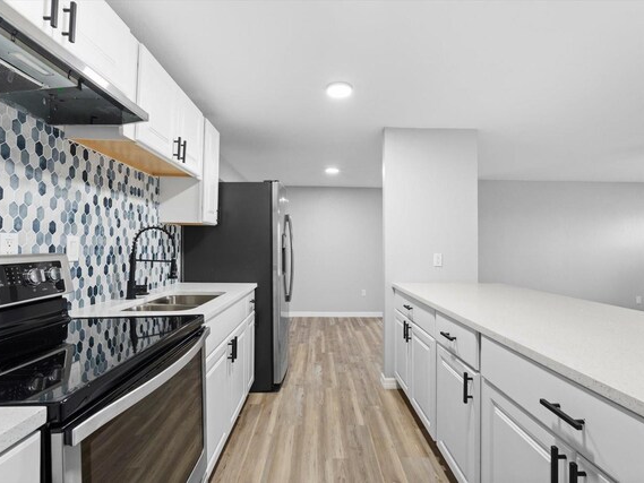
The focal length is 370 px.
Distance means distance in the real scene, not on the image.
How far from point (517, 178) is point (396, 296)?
411 cm

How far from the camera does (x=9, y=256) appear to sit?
1.21 meters

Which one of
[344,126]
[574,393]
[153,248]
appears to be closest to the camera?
[574,393]

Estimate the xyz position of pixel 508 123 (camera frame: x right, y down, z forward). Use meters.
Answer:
(1.60, -1.01, 3.12)

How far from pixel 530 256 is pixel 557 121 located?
3.63 meters

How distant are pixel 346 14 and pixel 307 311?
5235 millimetres

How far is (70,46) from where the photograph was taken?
1.19 m

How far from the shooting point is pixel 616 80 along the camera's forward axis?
230 cm

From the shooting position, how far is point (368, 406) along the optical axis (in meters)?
2.75

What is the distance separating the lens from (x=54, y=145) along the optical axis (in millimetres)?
1592

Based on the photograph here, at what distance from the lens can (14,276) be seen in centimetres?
121

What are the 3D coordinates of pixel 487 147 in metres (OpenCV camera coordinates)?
(1.78, -1.01, 3.92)

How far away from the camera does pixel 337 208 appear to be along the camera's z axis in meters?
6.37

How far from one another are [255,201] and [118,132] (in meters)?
1.51

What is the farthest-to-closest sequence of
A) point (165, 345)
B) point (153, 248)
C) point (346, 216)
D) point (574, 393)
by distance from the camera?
point (346, 216)
point (153, 248)
point (165, 345)
point (574, 393)

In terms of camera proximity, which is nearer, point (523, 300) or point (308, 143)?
point (523, 300)

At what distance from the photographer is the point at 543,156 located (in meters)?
4.35

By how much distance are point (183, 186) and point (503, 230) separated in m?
5.37

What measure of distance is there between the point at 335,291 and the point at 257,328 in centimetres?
346

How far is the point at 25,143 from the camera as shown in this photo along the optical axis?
1.43 m

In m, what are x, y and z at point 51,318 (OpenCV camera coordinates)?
(-0.95, 0.27, 1.32)

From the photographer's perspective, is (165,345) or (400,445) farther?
(400,445)

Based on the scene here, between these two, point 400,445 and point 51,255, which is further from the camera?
point 400,445
